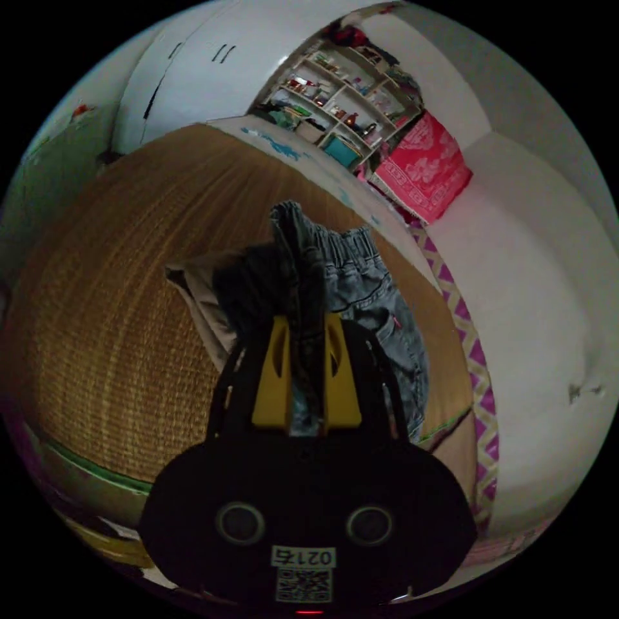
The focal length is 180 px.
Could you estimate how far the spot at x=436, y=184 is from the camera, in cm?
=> 151.6
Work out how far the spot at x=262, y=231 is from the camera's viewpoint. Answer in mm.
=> 343
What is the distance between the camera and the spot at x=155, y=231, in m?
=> 0.201
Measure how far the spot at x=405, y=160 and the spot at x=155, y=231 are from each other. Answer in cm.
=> 232.3
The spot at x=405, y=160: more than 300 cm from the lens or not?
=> no
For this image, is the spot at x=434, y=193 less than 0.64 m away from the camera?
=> no
